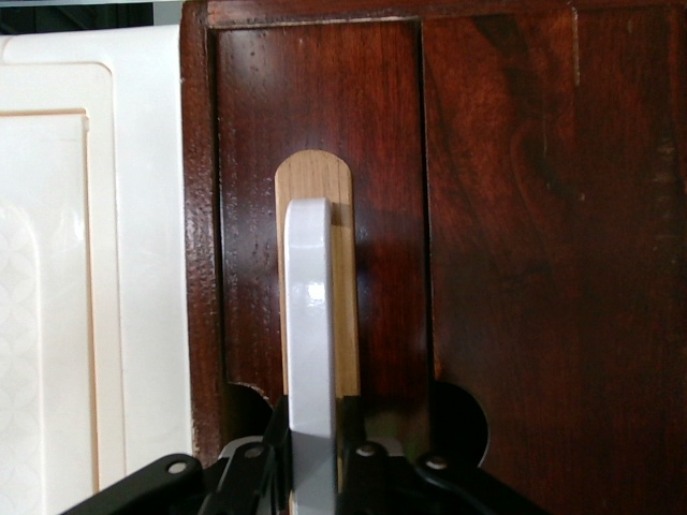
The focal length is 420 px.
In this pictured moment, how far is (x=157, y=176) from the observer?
16.6cm

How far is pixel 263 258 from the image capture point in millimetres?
164

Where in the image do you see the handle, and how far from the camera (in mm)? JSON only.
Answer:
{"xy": [312, 343], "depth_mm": 130}

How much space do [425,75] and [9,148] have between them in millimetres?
169

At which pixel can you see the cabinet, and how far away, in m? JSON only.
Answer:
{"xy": [98, 269], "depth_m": 0.168}

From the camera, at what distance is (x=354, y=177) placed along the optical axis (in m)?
0.16

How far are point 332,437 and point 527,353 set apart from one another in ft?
0.27

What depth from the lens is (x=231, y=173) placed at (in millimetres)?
164

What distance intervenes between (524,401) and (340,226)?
0.317ft

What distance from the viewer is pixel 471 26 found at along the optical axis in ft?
0.51

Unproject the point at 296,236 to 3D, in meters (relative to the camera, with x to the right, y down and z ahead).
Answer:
(-0.016, -0.008, 0.130)

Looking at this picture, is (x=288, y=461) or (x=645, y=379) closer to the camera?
(x=288, y=461)

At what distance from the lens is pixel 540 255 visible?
6.18 inches

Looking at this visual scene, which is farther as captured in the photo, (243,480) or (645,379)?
(645,379)

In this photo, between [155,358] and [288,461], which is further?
[155,358]

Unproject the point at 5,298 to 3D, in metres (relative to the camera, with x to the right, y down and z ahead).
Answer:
(-0.140, 0.015, 0.170)

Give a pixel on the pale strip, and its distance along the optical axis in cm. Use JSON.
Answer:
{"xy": [313, 177], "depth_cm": 15.8}

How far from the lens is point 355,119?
16.0 centimetres

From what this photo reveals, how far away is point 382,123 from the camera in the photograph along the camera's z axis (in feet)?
0.52
